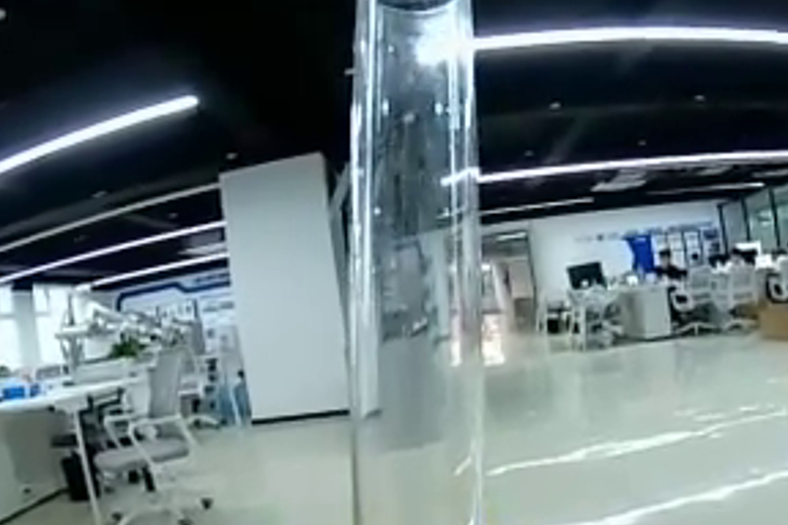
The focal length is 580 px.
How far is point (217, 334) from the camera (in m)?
5.152
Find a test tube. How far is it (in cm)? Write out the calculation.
Position in the image: (411, 116)
Opposite edges: (354, 416), (480, 416)
Size in pixels = 480 - 354 = 126 px
Real size: about 2.1 cm
Distance = focal length * real size / size in pixels = 580 * 2.1 / 126 = 9.7 cm
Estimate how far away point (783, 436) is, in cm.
277.6
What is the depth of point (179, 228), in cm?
511.2
